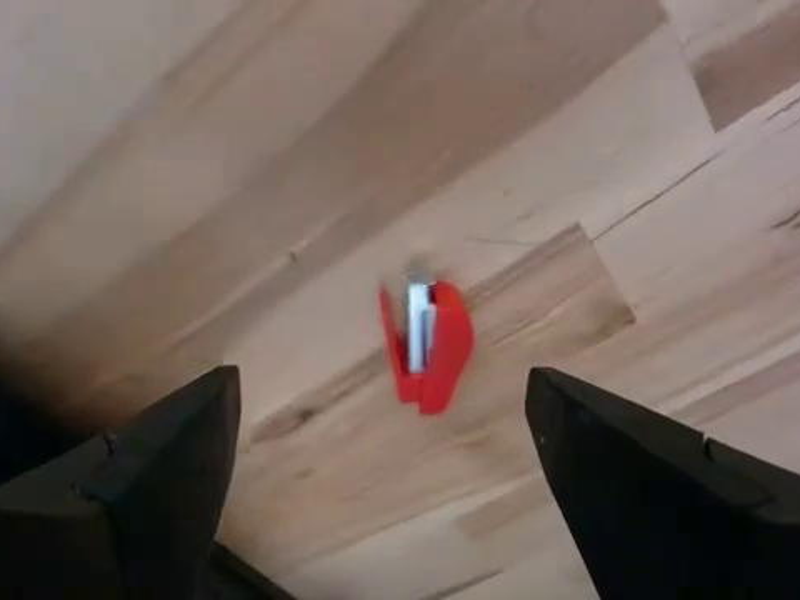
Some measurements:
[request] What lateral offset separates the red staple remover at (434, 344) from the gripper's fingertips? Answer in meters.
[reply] right: 0.021 m
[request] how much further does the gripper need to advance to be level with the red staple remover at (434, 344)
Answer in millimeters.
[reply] ~60 mm
